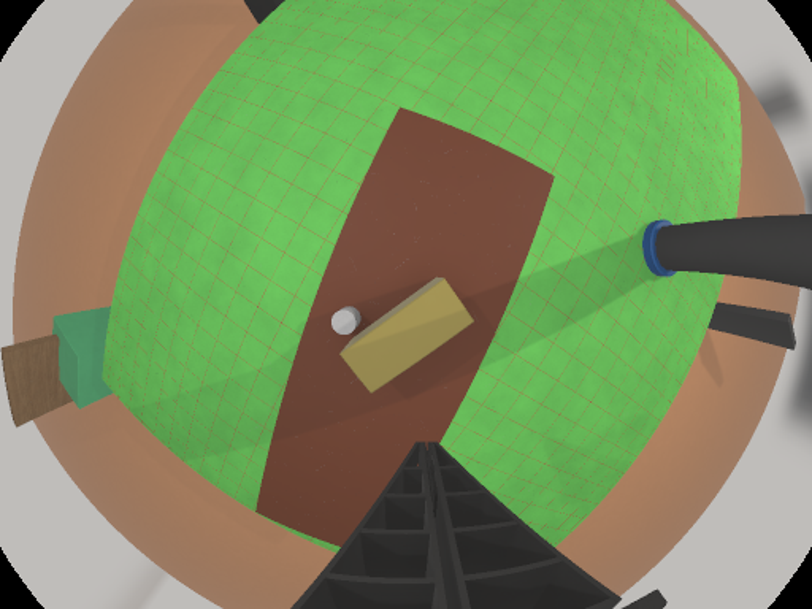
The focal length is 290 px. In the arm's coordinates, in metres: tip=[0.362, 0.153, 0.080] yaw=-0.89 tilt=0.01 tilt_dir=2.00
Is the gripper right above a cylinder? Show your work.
Cylinder: pixel (346, 321)
Going straight down, the gripper lands at: (415, 351)
Offset right in the image ≈ -0.075 m
Offset up in the image ≈ 0.023 m
Image right, in the arm's axes = (cos(yaw), sin(yaw)) = (cos(-0.89), sin(-0.89)) = (0.629, -0.777)
Image up, in the arm's axes = (-sin(yaw), cos(yaw)) = (0.777, 0.629)
Move = offset right × image right + offset up × image up = -0.075 × (0.629, -0.777) + 0.023 × (0.777, 0.629) = (-0.029, 0.073) m
Target = tip + move = (0.362, 0.153) + (-0.029, 0.073) = (0.333, 0.226) m
Distance to move = √((-0.029)² + 0.073²) = 0.079 m
Lined up (within 0.02 m)? 0.079 ≥ 0.02, so no
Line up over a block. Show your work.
Block: pixel (406, 333)
Going straight down, the gripper lands at: (415, 351)
Offset right in the image ≈ -0.008 m
Offset up in the image ≈ 0.018 m
Image right, in the arm's axes = (cos(yaw), sin(yaw)) = (cos(-0.89), sin(-0.89)) = (0.629, -0.777)
Image up, in the arm's axes = (-sin(yaw), cos(yaw)) = (0.777, 0.629)
Move = offset right × image right + offset up × image up = -0.008 × (0.629, -0.777) + 0.018 × (0.777, 0.629) = (0.009, 0.018) m
Target = tip + move = (0.362, 0.153) + (0.009, 0.018) = (0.371, 0.171) m
Distance to move = √(0.009² + 0.018²) = 0.02012 m
Lined up already (within 0.02 m)? 0.02012 ≥ 0.02, so no
